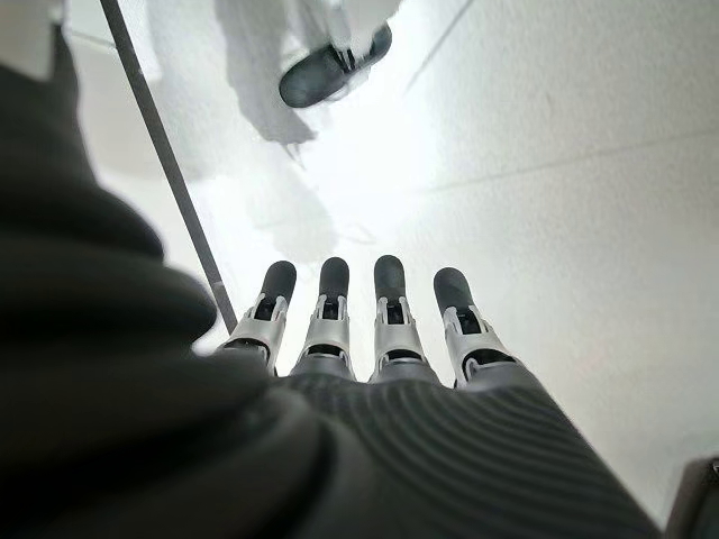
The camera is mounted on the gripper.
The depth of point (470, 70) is 19.0 in.
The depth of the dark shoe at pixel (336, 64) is 18.2 in.
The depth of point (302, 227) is 23.8 in.
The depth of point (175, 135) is 21.2 in.
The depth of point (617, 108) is 19.1 in.
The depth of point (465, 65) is 18.9 in.
